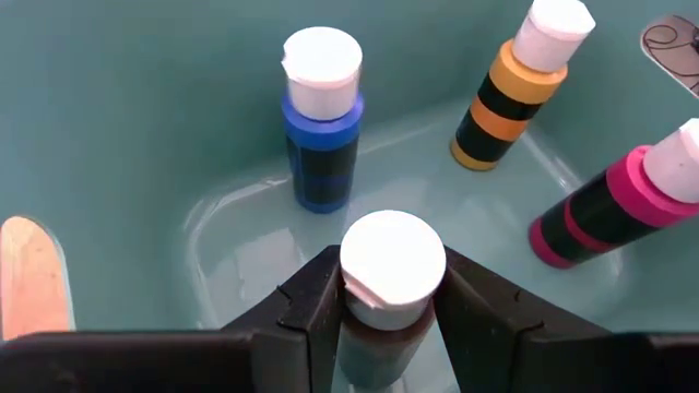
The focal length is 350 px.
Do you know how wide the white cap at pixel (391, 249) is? Approx. 2.5 cm
